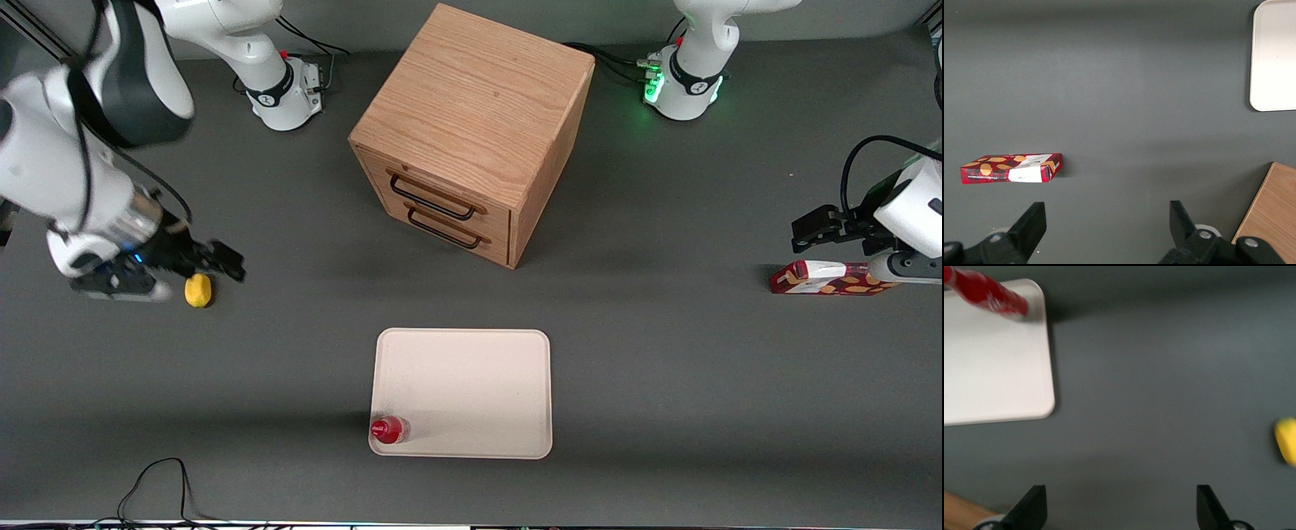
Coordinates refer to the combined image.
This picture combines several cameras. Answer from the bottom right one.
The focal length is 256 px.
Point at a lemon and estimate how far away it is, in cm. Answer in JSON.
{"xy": [1294, 442], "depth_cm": 41.8}
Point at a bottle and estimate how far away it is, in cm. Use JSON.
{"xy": [982, 290], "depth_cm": 38.4}
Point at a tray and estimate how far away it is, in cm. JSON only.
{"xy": [980, 369], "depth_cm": 52.3}
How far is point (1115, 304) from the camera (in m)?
0.480
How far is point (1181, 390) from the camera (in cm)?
47.6
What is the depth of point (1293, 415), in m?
0.456
